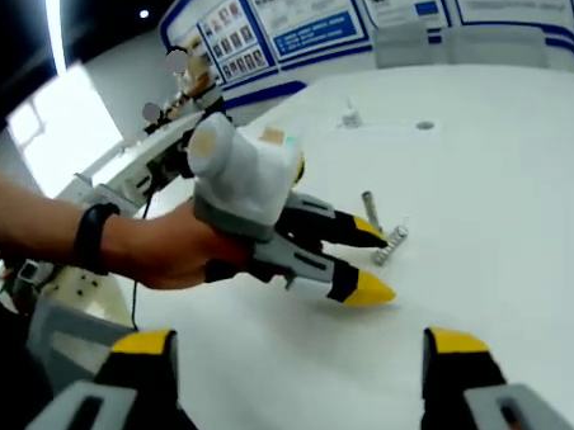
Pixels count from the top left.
measured depth of the spot at pixel (307, 402) (cm) = 19
the spot at pixel (254, 405) depth value (cm) = 20
depth of the spot at pixel (227, 24) (cm) = 264
estimated depth of the spot at pixel (136, 117) (cm) = 375
distance from camera to the spot at pixel (405, 88) (cm) = 67
distance from camera to the spot at pixel (373, 345) (cm) = 21
measured distance the spot at pixel (254, 405) to the spot at pixel (493, 116) (cm) = 61
real distance the spot at pixel (405, 88) to the spot at pixel (307, 402) (cm) = 80
